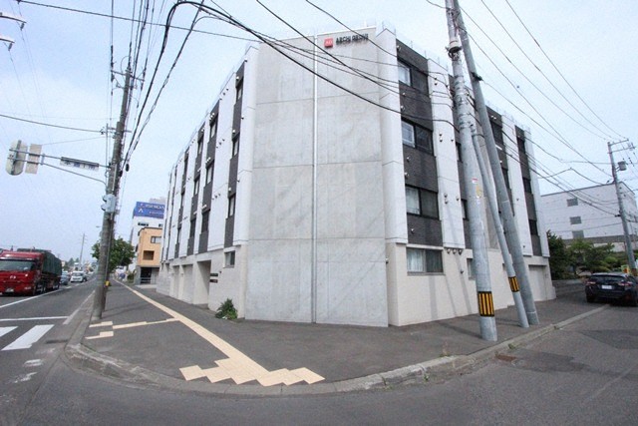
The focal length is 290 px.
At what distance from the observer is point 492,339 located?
7289 millimetres

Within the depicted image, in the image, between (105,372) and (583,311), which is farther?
(583,311)

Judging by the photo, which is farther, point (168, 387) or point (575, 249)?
point (575, 249)

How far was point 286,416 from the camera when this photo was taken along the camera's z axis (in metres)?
3.78

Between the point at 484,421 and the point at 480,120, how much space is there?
9047mm

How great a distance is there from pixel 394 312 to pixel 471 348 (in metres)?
3.13

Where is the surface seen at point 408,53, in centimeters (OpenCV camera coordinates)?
(382, -683, 1260)

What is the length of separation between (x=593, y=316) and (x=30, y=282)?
3000cm

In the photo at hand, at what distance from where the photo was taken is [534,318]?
30.6 feet

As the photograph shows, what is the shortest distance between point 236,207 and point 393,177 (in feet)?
20.0

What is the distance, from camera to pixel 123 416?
3.68 metres

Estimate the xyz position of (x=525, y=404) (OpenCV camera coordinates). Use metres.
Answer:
(2.87, 2.66, 4.09)

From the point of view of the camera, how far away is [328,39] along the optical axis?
1180cm

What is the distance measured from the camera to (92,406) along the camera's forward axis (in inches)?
155

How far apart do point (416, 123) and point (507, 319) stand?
27.1ft

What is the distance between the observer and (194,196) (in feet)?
63.0

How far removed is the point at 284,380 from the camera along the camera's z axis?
4879mm

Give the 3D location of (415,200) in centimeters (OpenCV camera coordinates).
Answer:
(376, -51, 1149)

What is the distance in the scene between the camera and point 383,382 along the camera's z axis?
4812mm

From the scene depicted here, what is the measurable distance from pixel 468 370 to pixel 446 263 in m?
6.61

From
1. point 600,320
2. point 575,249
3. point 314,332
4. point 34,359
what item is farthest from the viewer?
point 575,249

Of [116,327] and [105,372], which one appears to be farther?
[116,327]

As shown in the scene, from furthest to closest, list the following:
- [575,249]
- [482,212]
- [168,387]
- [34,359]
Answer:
[575,249] > [482,212] > [34,359] > [168,387]
